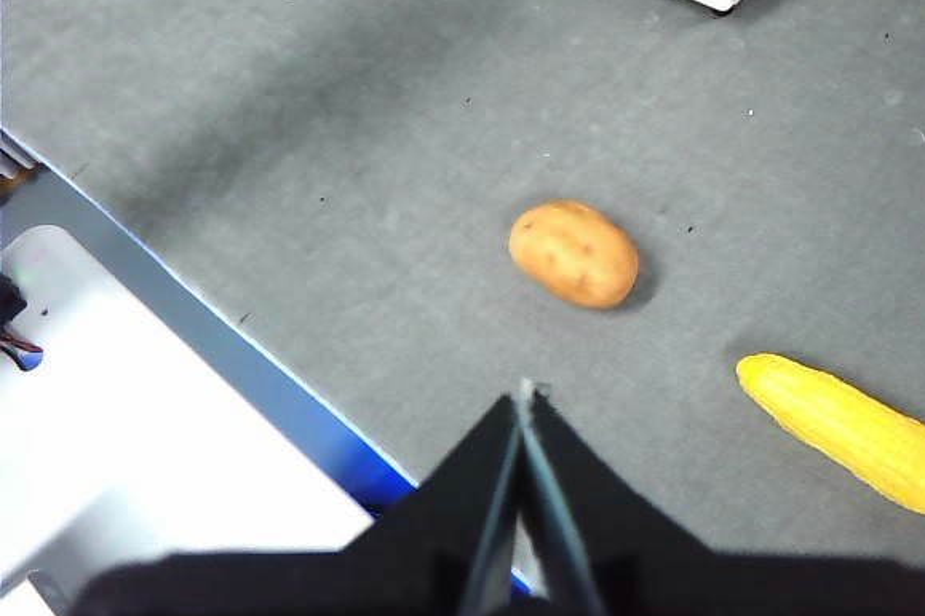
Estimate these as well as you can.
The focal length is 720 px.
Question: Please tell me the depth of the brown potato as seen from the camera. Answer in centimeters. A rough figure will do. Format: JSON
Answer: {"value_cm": 46}

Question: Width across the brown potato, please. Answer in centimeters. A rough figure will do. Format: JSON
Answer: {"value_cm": 6}

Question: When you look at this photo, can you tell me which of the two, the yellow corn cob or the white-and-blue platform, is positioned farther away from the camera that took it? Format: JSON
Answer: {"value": "white-and-blue platform"}

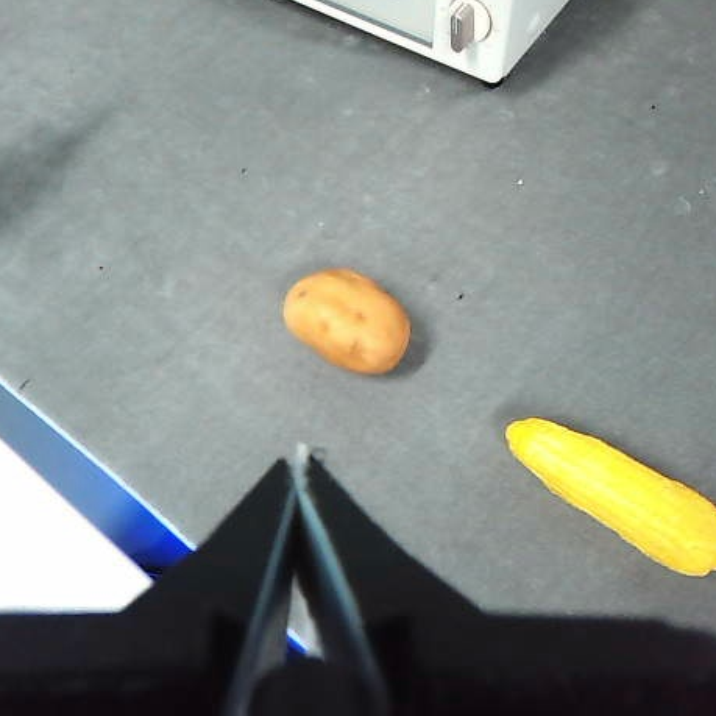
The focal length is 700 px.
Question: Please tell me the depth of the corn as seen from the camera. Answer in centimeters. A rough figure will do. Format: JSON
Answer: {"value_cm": 40}

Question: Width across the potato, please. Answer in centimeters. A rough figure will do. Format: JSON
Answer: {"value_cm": 6}

